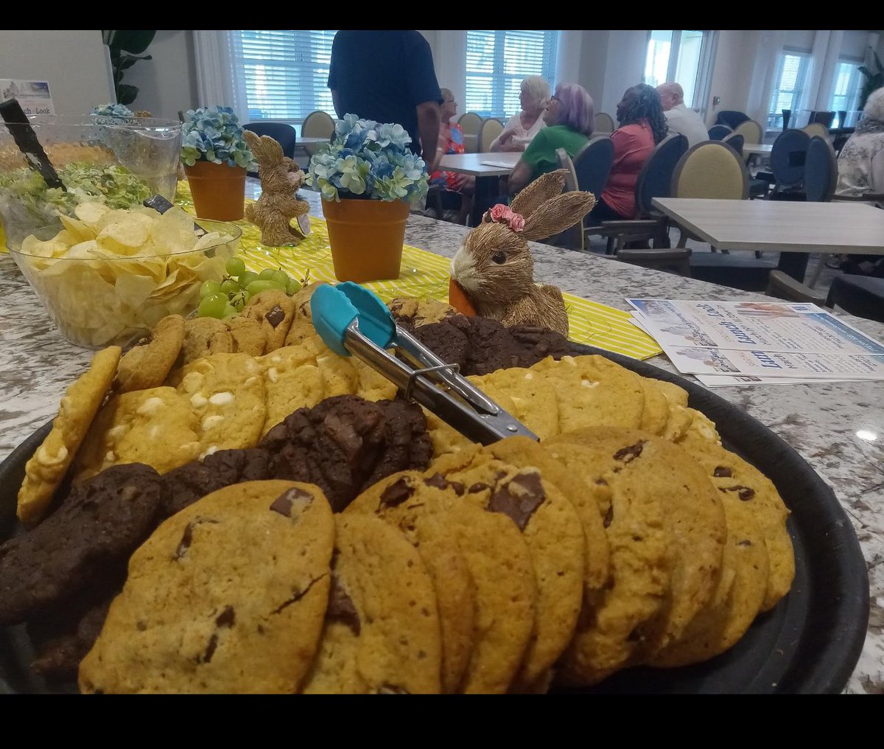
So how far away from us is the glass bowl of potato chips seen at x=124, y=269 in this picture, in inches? 37.8
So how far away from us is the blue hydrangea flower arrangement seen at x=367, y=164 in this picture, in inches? 46.6
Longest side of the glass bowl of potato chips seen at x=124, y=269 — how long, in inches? 10.5
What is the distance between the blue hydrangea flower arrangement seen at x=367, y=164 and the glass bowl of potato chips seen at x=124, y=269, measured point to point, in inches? 16.0
